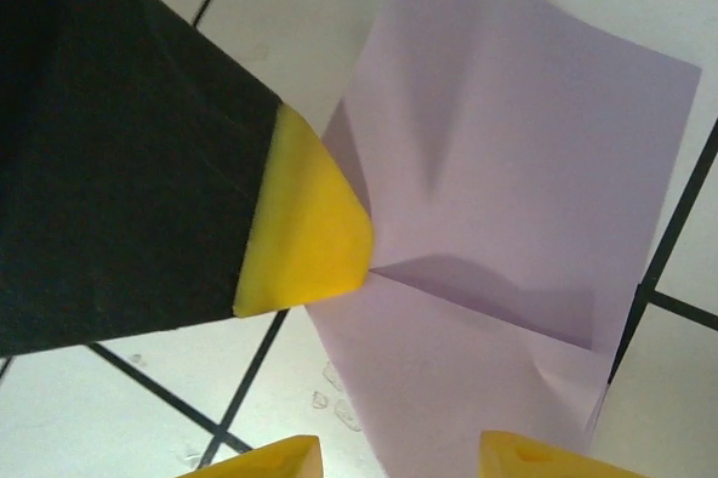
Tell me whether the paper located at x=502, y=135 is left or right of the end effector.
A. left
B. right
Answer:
B
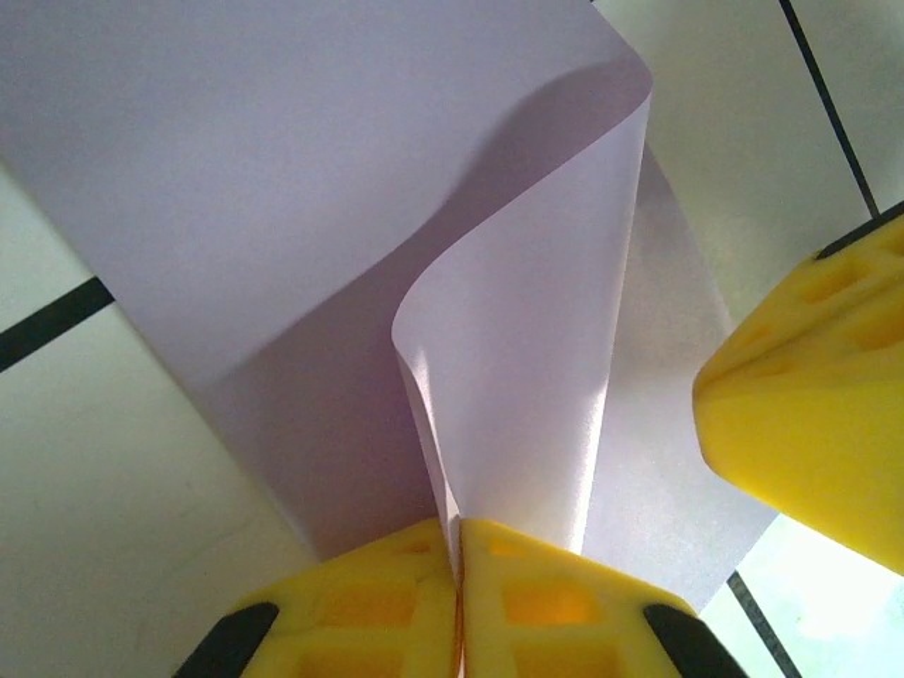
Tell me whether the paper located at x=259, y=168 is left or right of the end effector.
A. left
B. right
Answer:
A
